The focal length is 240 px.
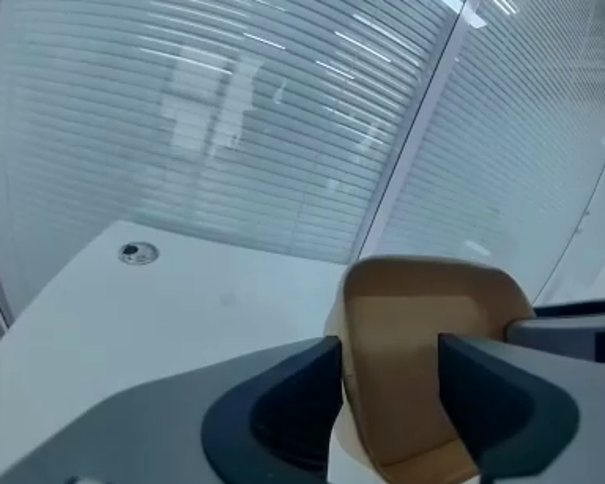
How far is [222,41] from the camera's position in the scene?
343 millimetres

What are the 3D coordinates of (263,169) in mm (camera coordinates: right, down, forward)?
(-77, -136, 458)

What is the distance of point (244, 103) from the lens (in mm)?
398

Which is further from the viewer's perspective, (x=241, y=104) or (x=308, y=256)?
(x=308, y=256)

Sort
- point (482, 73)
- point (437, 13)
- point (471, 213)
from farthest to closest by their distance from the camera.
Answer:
point (471, 213) > point (482, 73) > point (437, 13)

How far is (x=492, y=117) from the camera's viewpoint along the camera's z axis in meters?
0.413

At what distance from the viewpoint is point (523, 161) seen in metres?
0.469

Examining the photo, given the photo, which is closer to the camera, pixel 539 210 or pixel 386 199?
pixel 386 199

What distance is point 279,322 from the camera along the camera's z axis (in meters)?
0.344

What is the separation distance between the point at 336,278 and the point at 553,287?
1.224 m

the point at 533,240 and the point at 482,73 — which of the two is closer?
the point at 482,73

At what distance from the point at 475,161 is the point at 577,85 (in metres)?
0.562

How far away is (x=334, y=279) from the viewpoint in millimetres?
478

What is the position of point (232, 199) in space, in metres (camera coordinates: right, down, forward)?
(-0.139, -0.081, 0.480)

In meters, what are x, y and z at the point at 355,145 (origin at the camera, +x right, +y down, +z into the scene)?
(0.098, -0.194, 0.447)

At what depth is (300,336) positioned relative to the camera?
12.95 inches

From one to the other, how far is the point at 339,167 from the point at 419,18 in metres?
0.361

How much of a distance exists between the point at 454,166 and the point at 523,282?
29.33 inches

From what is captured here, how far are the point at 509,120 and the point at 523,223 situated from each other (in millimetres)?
385

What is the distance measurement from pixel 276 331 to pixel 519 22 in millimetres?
873

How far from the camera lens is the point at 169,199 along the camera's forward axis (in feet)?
1.532

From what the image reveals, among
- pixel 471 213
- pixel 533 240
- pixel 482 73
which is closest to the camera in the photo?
pixel 482 73

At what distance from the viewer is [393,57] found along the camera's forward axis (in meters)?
0.362
